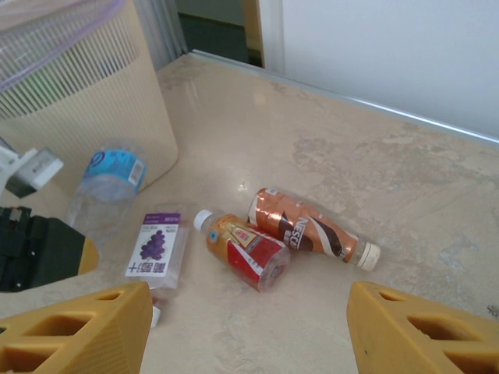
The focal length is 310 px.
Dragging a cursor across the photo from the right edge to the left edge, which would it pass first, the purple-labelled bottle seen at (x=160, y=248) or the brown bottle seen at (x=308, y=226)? The brown bottle
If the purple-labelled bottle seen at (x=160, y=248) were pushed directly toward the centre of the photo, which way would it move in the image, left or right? Right
